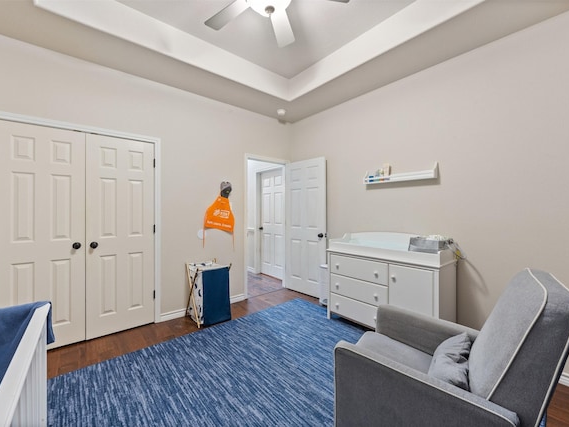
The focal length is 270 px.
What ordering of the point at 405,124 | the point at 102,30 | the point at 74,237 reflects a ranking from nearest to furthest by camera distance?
1. the point at 102,30
2. the point at 74,237
3. the point at 405,124

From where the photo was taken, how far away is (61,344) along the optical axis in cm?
241

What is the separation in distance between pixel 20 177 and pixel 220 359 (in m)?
2.33

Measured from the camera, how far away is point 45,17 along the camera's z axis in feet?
6.47

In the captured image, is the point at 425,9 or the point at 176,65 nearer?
the point at 425,9

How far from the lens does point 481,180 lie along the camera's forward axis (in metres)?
2.45

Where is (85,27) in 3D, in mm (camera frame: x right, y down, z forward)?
(-1588, -1481, 2075)

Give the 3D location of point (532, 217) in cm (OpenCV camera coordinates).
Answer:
(199, 3, 220)

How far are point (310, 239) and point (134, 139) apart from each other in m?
2.57

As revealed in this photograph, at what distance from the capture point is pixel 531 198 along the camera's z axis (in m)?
2.20

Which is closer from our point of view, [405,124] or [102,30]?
[102,30]

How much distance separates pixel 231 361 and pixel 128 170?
2.17m

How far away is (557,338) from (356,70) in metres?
2.66

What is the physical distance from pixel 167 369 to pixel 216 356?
1.30ft

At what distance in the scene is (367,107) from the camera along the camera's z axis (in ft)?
10.8

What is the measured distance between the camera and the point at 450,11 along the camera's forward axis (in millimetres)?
2052

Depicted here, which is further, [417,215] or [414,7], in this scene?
[417,215]

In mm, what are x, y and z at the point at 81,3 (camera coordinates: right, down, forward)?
(-1578, -1629, 2020)

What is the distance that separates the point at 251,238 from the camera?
546cm

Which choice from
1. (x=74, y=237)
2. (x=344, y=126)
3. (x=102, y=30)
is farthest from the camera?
(x=344, y=126)

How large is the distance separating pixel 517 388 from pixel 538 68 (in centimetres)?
246

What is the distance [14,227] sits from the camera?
2.21m

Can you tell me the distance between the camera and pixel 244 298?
372 cm
